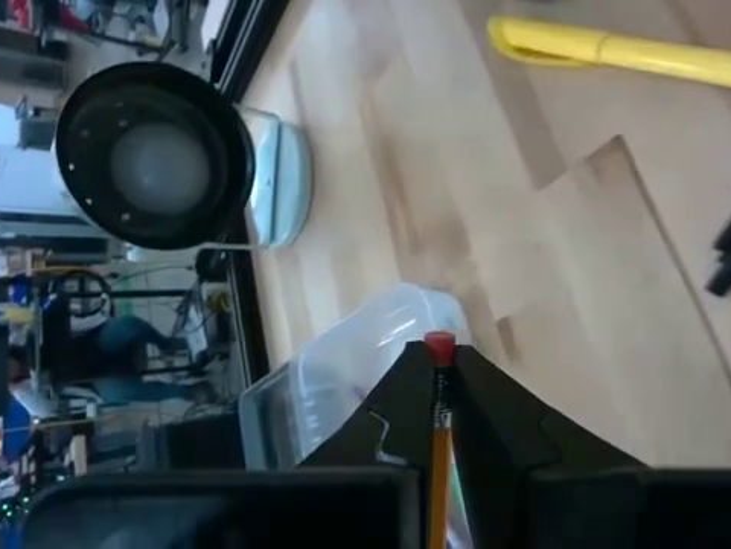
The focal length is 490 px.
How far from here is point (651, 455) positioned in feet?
0.556

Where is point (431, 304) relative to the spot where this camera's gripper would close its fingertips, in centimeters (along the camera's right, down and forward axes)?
(1.4, -0.6, 11.7)

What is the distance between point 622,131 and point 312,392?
22.8 cm

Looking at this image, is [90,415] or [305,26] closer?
[305,26]

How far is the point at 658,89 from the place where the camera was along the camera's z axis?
0.549 ft

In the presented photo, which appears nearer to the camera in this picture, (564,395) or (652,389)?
(652,389)

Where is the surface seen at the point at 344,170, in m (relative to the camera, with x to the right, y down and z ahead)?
(-0.014, -0.072, 0.344)

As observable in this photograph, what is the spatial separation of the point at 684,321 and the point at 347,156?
9.32 inches

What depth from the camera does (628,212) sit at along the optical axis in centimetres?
17.7

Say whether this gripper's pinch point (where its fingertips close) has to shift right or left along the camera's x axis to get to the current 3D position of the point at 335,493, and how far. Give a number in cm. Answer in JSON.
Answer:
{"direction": "left", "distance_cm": 1.9}

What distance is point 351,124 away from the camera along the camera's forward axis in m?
0.338

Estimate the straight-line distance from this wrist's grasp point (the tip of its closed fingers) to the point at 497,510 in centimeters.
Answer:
4.3

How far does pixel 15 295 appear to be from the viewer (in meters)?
2.595

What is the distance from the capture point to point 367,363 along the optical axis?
0.996 feet

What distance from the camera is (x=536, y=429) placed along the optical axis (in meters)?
0.066

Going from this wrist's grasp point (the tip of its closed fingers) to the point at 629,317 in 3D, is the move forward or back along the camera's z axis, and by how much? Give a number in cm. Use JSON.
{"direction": "forward", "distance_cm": 6.8}

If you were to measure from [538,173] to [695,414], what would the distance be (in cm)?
11.1

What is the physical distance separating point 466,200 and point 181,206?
0.188 meters

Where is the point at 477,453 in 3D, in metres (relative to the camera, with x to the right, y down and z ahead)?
(0.018, 0.028, 0.076)

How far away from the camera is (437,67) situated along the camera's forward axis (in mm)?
264

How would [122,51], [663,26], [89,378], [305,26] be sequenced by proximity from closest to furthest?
1. [663,26]
2. [305,26]
3. [89,378]
4. [122,51]

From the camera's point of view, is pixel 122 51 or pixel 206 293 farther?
pixel 122 51

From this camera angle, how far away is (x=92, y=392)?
2.666 meters

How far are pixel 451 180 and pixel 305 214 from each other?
16.3 cm

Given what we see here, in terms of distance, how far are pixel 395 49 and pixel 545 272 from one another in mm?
170

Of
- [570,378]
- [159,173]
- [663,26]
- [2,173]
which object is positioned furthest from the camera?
[2,173]

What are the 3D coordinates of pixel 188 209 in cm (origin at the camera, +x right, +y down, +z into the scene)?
(-11.5, -4.2, 33.0)
